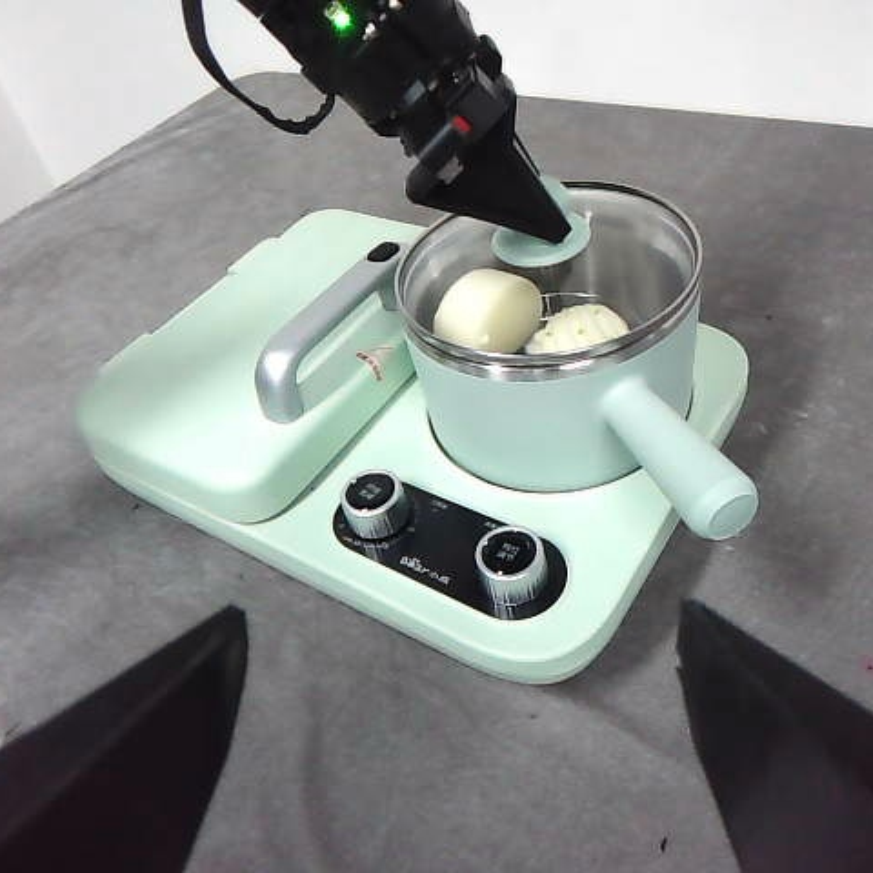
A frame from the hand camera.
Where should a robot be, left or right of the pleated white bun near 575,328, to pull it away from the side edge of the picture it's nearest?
Left
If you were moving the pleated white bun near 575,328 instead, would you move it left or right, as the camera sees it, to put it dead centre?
Left
